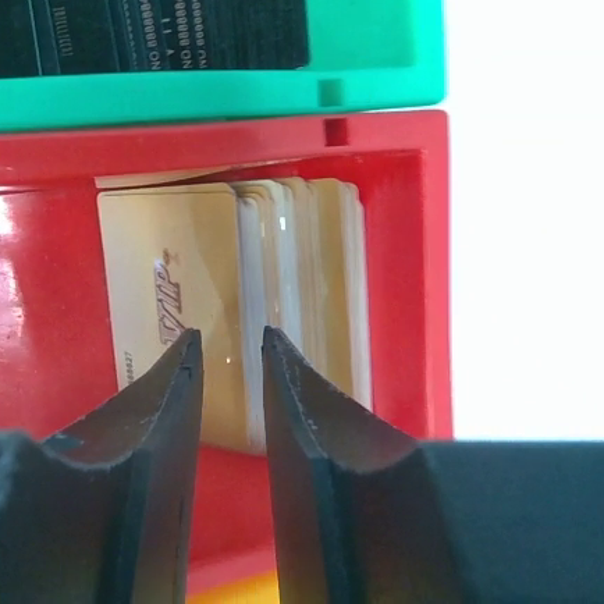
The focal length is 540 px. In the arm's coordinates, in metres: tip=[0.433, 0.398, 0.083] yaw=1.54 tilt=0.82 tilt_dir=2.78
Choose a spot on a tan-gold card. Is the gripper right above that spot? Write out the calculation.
Tan-gold card: pixel (169, 238)
Spot straight below the gripper: (201, 320)
Offset right in the picture ≈ -0.009 m
Offset up in the picture ≈ 0.027 m
Picture right, in the arm's axes = (cos(yaw), sin(yaw)) = (cos(1.54), sin(1.54)) = (0.031, 1.000)
Picture up, in the arm's axes = (-sin(yaw), cos(yaw)) = (-1.000, 0.031)
Move = offset right * picture right + offset up * picture up = -0.009 * (0.031, 1.000) + 0.027 * (-1.000, 0.031) = (-0.027, -0.008) m
New position = tip + move = (0.433, 0.398) + (-0.027, -0.008) = (0.406, 0.390) m
Length of the move = sqrt((-0.027)^2 + (-0.008)^2) = 0.028 m
Lined up (within 0.02 m)? 0.028 >= 0.02, so no
